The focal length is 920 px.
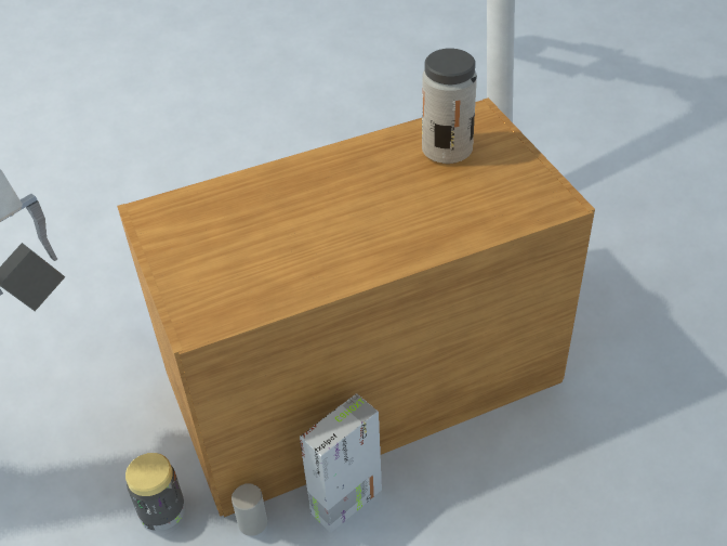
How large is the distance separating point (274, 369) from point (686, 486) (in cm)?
57.3

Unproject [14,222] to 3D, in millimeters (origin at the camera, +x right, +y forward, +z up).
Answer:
(-610, 1626, 88)

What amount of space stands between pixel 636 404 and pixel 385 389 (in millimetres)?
386

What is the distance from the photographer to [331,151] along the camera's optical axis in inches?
47.44

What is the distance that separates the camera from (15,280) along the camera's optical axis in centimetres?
100.2

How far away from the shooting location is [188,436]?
1.291 m

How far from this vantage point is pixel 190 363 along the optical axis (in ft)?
3.229

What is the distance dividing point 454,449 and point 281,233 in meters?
0.397

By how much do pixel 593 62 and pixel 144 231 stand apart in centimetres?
117.0

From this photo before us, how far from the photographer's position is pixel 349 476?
1130mm

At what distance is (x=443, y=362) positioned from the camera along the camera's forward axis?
1.175m

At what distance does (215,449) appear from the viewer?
3.601ft

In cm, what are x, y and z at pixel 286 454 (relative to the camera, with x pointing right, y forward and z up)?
(-9.7, 116.4, -22.8)

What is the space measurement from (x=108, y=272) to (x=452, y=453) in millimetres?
655

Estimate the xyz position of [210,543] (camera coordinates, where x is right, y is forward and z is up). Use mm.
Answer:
(-194, 1173, -342)

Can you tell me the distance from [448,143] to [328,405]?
14.04 inches

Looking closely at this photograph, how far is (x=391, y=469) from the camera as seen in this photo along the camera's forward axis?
4.065ft

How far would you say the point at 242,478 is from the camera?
115.9 cm
